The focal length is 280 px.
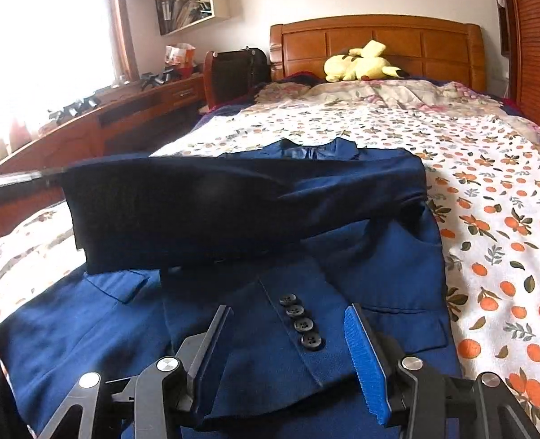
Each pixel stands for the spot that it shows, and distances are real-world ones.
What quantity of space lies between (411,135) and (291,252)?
56.9cm

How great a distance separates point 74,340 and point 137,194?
17.9 cm

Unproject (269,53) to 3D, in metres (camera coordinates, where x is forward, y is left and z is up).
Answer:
(1.785, 0.025, 1.237)

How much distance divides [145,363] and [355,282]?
0.194 m

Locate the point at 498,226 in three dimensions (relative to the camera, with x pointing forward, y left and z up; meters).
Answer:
(0.280, -0.310, -0.003)

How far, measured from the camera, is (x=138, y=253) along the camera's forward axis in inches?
9.64

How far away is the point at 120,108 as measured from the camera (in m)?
1.316

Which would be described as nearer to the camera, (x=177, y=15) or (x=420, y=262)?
(x=420, y=262)

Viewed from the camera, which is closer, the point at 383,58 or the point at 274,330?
the point at 274,330

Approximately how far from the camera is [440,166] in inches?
18.10

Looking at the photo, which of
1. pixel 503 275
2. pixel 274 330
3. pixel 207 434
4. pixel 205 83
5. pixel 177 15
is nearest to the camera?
pixel 207 434

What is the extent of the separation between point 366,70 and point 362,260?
4.996ft

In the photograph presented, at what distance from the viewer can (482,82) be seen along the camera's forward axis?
3.967 ft

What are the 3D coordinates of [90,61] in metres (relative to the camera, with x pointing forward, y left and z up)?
(1.452, 1.332, 1.173)

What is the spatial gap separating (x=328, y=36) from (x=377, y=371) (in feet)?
6.612

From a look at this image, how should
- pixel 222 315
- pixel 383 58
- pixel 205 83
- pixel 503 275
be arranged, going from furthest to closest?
pixel 383 58 > pixel 205 83 > pixel 503 275 > pixel 222 315

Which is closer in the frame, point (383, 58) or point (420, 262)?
point (420, 262)

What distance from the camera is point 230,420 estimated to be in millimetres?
133

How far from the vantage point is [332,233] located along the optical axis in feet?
0.975

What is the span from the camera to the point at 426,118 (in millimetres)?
787

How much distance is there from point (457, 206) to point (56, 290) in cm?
59.2

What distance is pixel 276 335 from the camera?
189 mm

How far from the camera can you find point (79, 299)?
0.290 m
